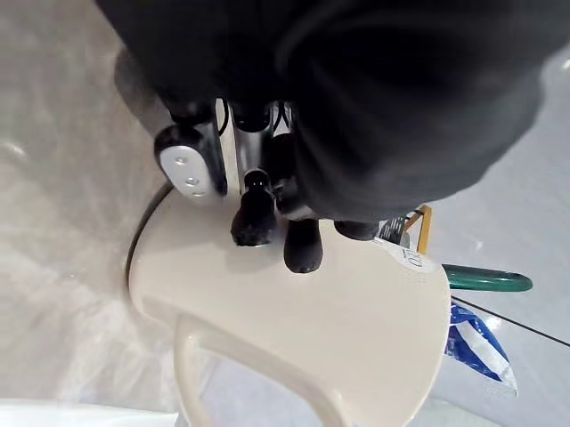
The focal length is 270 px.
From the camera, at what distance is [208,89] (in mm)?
72

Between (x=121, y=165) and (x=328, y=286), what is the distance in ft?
0.341

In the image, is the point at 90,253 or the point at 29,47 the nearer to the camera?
the point at 29,47

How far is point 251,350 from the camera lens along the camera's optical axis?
4.71 inches

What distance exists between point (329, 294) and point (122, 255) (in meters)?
0.108

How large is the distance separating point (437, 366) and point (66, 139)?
16.6 centimetres

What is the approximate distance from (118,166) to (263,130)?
6.8cm

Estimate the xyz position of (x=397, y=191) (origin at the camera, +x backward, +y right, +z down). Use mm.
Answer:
(-67, 26, -8)

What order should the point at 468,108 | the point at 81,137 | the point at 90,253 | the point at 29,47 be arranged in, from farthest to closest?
the point at 90,253
the point at 81,137
the point at 29,47
the point at 468,108

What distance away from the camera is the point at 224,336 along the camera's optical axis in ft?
0.411

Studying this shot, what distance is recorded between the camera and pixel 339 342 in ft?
0.373

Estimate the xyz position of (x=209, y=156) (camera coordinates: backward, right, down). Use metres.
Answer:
(-0.090, -0.028, -0.022)

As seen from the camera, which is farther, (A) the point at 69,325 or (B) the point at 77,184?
(A) the point at 69,325

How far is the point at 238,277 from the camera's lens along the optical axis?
0.407 feet

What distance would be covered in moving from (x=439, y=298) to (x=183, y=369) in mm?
130

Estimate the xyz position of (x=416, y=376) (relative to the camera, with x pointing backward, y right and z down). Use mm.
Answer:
(-110, 50, 63)

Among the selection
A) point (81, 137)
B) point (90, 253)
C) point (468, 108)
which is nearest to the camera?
point (468, 108)

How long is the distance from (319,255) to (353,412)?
6.3 cm

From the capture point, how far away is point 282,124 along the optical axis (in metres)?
0.143

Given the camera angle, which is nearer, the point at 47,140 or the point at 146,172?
the point at 47,140

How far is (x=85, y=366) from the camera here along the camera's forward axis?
5.85 inches

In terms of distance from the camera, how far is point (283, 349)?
0.116m

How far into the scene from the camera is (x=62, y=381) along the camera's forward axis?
0.459 ft
